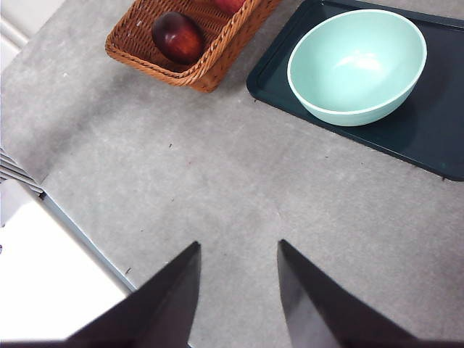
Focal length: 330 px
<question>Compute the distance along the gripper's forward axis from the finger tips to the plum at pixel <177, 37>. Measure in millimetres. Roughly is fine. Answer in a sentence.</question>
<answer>Depth-wise, along the approach, the plum at pixel <177, 37> lies in front of the fingers by 345 mm.</answer>
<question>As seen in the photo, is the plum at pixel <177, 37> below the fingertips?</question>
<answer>No.</answer>
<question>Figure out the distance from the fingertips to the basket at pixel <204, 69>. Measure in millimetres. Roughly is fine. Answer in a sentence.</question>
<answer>Right now, the basket at pixel <204, 69> is 284 mm from the gripper tips.</answer>
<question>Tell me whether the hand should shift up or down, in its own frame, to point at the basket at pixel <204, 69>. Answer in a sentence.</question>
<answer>For pointing at the basket at pixel <204, 69>, the required vertical shift in the gripper's own frame is up.</answer>
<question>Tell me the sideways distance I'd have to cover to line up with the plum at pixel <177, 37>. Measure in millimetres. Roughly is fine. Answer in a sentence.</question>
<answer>Measured left/right from the fingertips, the plum at pixel <177, 37> sits 76 mm to the left.</answer>
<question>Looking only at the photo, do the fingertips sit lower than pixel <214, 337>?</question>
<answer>No.</answer>
